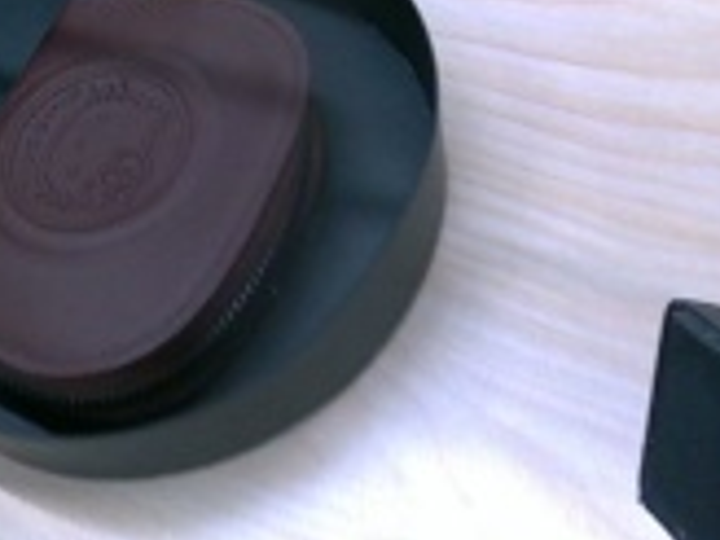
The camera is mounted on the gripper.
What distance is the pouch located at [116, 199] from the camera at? The image puts the pouch located at [116, 199] at a depth of 21 cm.
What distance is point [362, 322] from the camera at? The image puts point [362, 322] at a depth of 20 cm.
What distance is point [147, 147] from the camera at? The image puts point [147, 147] at a depth of 22 cm.
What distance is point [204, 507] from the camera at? The image puts point [204, 507] at a depth of 20 cm.
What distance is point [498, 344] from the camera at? The image puts point [498, 344] at a depth of 21 cm.
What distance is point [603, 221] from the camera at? The image puts point [603, 221] at a depth of 22 cm.
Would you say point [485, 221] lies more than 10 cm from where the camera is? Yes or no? yes
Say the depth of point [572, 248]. From the viewpoint of this photo, point [572, 248] is 22 cm away.
